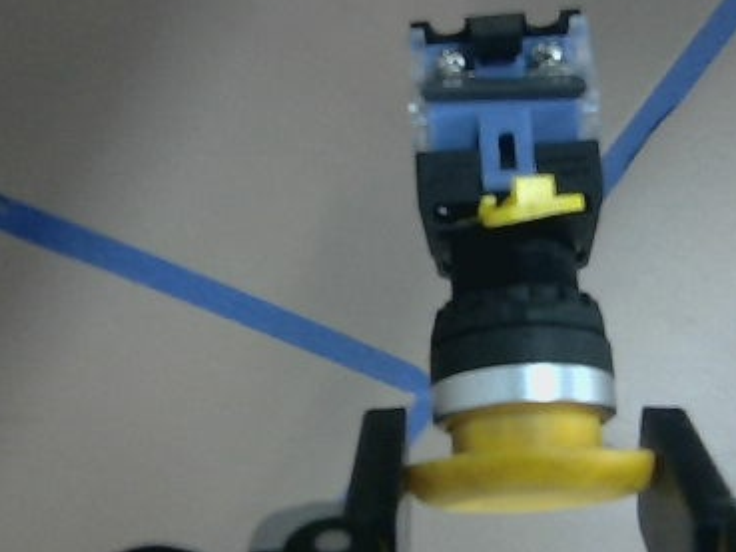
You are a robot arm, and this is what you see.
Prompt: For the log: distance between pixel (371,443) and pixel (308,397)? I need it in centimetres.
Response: 15.2 centimetres

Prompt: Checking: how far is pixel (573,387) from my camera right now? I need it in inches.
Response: 5.4 inches

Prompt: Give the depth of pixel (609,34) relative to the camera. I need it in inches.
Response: 9.5 inches

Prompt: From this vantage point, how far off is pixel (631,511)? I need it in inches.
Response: 13.5 inches

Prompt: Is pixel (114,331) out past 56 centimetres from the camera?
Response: No

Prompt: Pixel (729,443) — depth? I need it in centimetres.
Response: 33.3 centimetres

